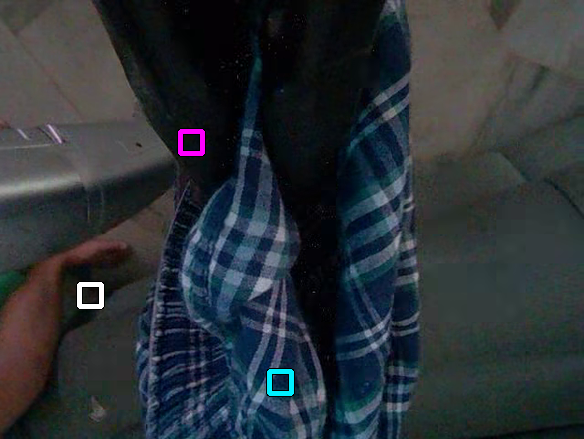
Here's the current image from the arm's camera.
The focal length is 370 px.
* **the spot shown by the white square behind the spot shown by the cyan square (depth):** 100cm
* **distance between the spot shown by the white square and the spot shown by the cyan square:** 117cm
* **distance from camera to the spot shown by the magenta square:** 6cm
